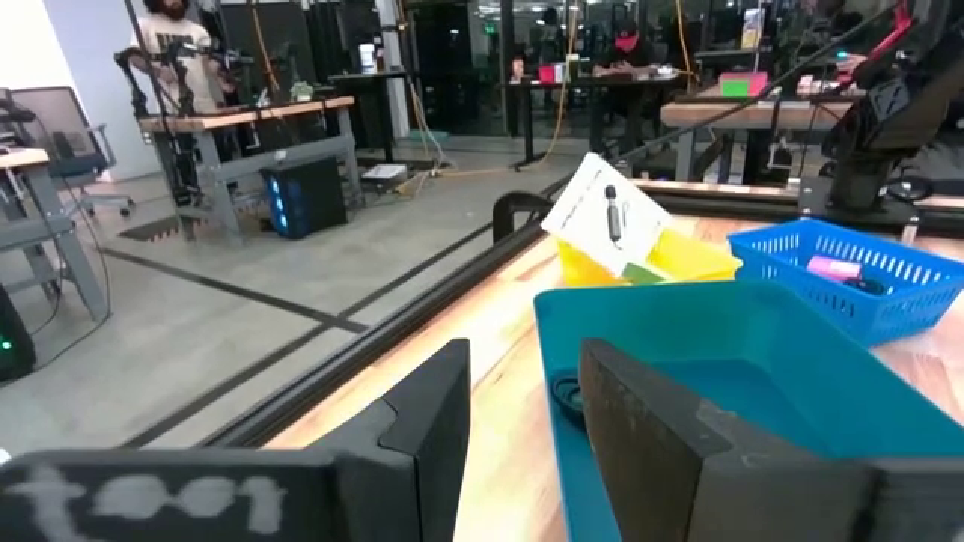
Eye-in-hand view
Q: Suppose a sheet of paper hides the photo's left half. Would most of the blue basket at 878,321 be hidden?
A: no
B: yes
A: A
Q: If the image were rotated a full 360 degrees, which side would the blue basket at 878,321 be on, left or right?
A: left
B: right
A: B
